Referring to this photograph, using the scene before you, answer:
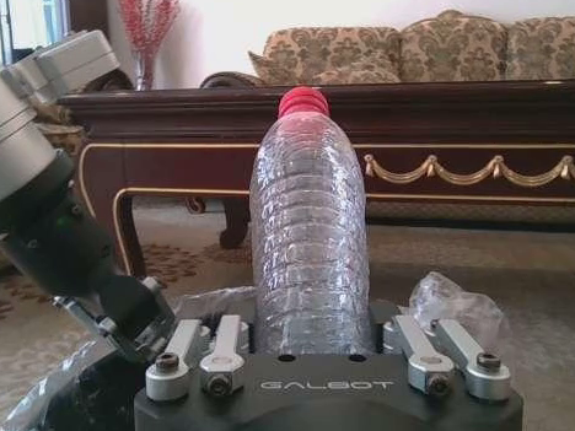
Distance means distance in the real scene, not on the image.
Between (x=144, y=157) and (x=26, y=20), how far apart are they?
2.595 meters

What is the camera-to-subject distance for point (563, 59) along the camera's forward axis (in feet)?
7.517

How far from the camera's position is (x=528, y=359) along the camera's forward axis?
0.916m

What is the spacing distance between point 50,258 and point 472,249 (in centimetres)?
160.9

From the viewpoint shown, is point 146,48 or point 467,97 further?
point 146,48

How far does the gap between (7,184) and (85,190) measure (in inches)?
33.31

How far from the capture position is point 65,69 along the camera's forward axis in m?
0.271

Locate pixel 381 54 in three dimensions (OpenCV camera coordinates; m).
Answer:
(0.492, -0.844, 2.491)

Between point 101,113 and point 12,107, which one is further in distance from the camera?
point 101,113

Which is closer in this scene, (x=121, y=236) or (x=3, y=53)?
(x=121, y=236)

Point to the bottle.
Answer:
[311,237]

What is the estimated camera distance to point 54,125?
1.537 meters

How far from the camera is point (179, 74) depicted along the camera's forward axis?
10.218 ft

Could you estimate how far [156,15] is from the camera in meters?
2.993

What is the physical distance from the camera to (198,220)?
87.43 inches

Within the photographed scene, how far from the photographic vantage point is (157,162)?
978mm

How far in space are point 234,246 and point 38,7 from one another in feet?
7.395

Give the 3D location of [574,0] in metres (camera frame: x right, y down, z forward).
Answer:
(1.538, -1.154, 2.523)
